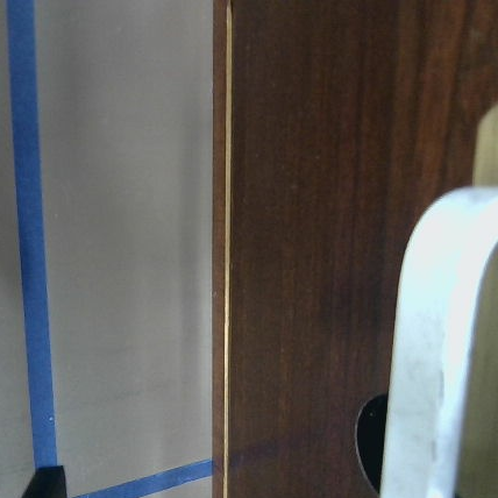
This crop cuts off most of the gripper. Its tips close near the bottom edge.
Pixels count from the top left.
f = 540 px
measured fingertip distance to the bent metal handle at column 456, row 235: 3.8 in
